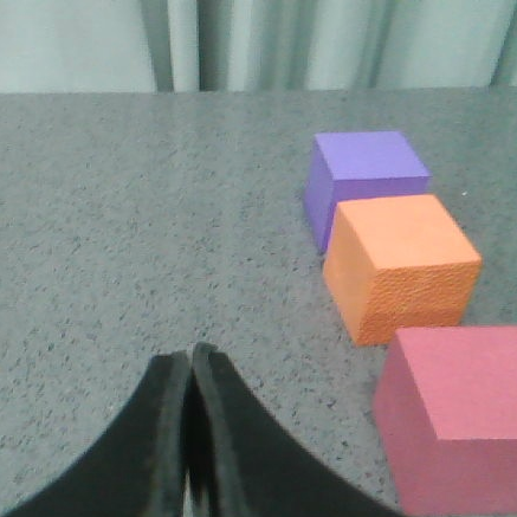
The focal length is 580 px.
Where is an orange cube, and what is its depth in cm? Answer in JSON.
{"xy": [401, 266], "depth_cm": 30.3}
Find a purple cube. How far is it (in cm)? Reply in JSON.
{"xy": [354, 165], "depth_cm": 38.0}
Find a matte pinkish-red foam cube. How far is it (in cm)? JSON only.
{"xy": [469, 401], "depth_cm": 23.8}
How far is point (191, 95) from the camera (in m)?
0.603
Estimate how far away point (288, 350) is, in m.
0.336
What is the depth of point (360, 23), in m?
0.580
